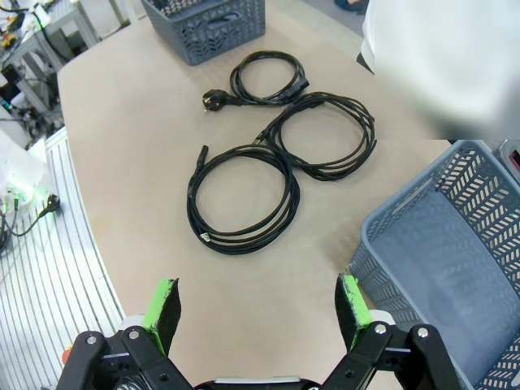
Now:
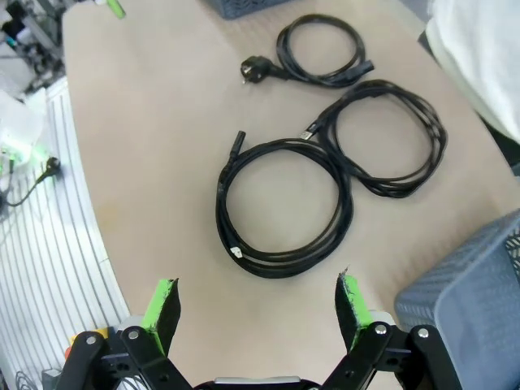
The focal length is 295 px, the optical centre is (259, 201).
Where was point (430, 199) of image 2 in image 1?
[370, 177]
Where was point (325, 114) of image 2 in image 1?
[271, 124]
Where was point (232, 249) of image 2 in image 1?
[202, 235]
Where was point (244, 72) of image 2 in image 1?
[205, 102]
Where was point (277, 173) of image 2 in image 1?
[235, 174]
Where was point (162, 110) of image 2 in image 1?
[143, 140]
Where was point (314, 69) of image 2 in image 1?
[262, 93]
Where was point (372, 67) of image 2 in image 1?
[307, 83]
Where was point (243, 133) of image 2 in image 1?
[206, 147]
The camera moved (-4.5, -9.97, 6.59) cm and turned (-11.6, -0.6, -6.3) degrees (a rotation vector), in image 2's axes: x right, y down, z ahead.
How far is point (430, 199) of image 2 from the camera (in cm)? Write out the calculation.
Match in image 1: (370, 177)
Lens distortion: too large to triangulate
Estimated depth ≈ 34.8 cm
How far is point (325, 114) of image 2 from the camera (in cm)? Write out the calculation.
Match in image 1: (271, 124)
Lens distortion: small
With the camera's turn undone = (271, 124) rotated by (11.6, 0.6, 6.3) degrees = (288, 58)
Shift in y = 58 − 114 = -56 px
Pixels from centre = 58 − 201 = -143 px
Depth = (focal length × move down − pixels from centre × move ahead) ÷ shift = (295 × (-9.97) − (-143) × 6.59) ÷ (-56) = (-2941.15 − (-942.37)) ÷ (-56) = -1998.78 ÷ (-56) = 35.7 cm
